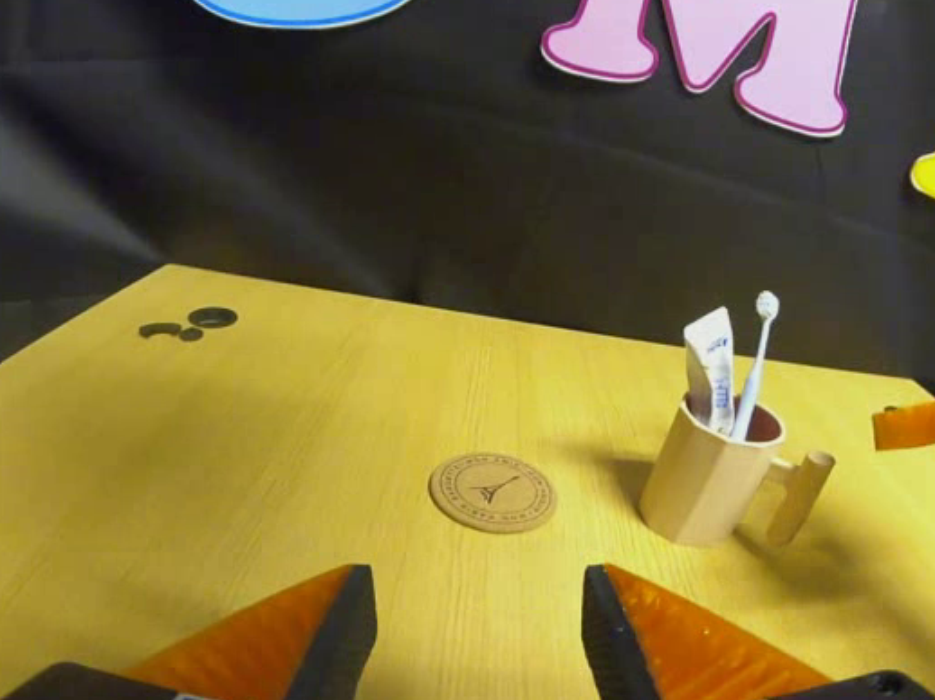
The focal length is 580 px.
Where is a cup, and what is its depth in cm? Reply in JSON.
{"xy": [712, 473], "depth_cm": 32.7}
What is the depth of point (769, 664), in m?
0.089
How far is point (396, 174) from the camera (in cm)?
59.1
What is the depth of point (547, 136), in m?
0.568
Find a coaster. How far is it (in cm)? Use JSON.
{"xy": [493, 493], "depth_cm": 37.6}
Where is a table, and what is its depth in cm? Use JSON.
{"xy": [150, 469], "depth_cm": 32.2}
